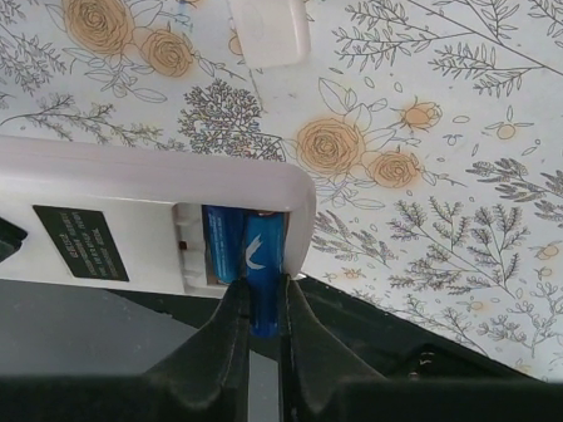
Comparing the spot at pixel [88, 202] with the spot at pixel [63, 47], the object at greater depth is the spot at pixel [63, 47].
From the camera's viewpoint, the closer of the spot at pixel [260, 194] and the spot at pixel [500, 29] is the spot at pixel [260, 194].
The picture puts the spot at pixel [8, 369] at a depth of fifty-seven centimetres.
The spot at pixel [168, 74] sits twenty-eight centimetres from the camera.
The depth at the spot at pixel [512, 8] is twenty-three centimetres.
